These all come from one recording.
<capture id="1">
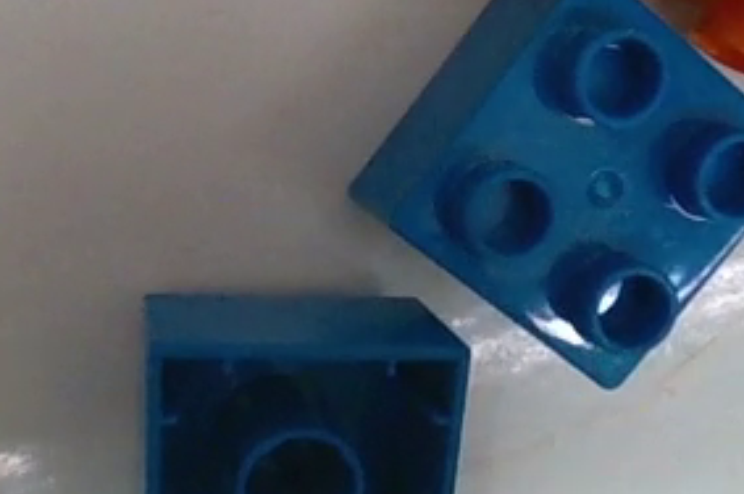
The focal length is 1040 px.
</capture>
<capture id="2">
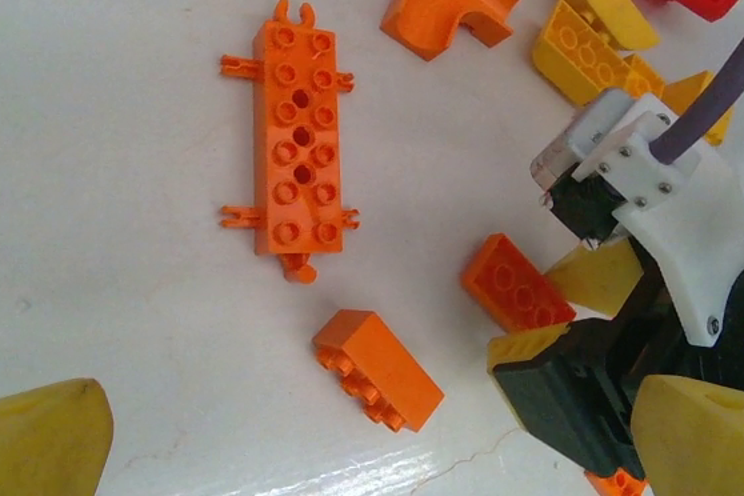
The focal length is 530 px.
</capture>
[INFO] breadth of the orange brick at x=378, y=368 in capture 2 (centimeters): 2.9
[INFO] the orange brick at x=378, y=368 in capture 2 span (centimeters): 5.5
